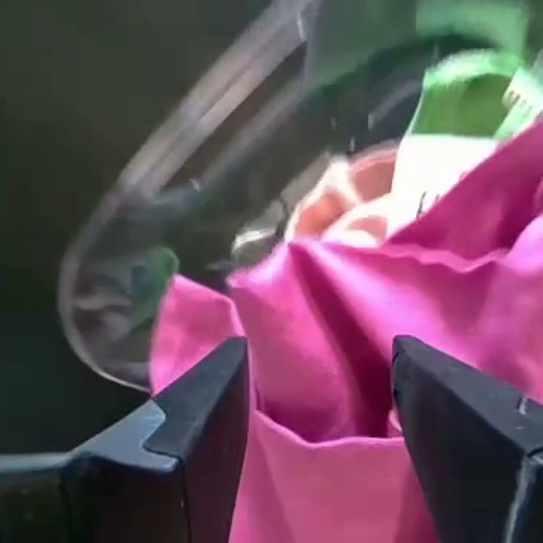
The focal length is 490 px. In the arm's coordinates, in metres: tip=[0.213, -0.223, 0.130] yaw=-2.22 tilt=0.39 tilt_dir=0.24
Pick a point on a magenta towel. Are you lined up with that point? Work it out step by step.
Magenta towel: pixel (317, 355)
Where the gripper would land: (350, 326)
Offset right in the image: about -0.009 m
Offset up in the image: about -0.008 m
Image right, in the arm's axes = (cos(yaw), sin(yaw)) = (cos(-2.22), sin(-2.22)) = (-0.605, -0.797)
Image up, in the arm's axes = (-sin(yaw), cos(yaw)) = (0.797, -0.605)
Move = offset right * image right + offset up * image up = -0.009 * (-0.605, -0.797) + (-0.008) * (0.797, -0.605) = (-0.001, 0.012) m
Target = tip + move = (0.213, -0.223) + (-0.001, 0.012) = (0.212, -0.211) m
Distance to move = sqrt((-0.001)^2 + 0.012^2) = 0.012 m
Lined up (within 0.02 m)? 0.012 < 0.02, so yes
